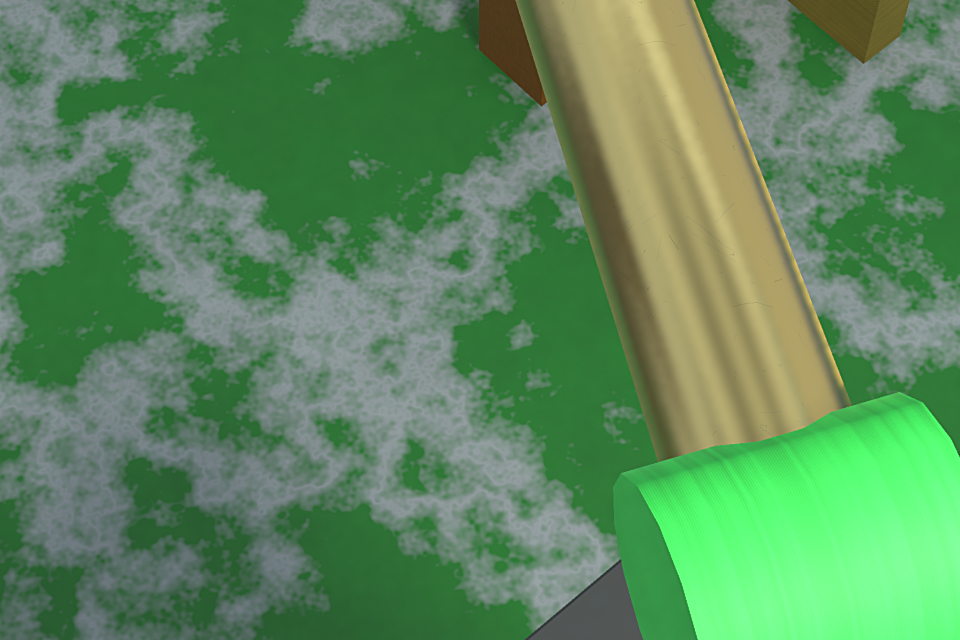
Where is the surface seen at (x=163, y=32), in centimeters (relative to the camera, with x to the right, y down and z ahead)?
(-33.5, -30.5, 238.0)

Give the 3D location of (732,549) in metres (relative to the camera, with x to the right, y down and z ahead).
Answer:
(0.060, 0.055, 0.535)

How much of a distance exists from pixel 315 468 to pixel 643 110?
4.949 feet

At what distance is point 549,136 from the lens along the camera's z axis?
2.315m

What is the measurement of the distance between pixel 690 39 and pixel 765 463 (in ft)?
0.553

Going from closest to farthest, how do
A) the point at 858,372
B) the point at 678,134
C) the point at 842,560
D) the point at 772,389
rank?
the point at 842,560, the point at 772,389, the point at 678,134, the point at 858,372

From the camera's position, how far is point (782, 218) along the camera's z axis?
2266 millimetres

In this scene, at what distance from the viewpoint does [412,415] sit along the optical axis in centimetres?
215.4

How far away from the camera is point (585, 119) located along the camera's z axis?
658 millimetres

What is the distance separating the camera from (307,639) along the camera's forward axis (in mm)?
2041

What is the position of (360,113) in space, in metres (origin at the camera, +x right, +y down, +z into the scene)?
(-0.124, -0.214, 2.329)

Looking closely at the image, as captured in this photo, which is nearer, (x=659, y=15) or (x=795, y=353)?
(x=795, y=353)

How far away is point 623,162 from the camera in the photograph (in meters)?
0.638

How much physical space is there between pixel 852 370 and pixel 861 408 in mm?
1630

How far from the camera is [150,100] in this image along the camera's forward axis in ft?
7.665

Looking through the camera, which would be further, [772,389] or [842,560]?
[772,389]

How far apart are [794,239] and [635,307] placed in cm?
166.5

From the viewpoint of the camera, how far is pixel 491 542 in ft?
6.853

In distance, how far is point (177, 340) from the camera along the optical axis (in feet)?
7.200

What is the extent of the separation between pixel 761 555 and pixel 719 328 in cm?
7.7

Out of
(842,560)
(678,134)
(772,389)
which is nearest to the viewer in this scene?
(842,560)

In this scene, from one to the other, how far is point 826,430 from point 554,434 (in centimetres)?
158.8
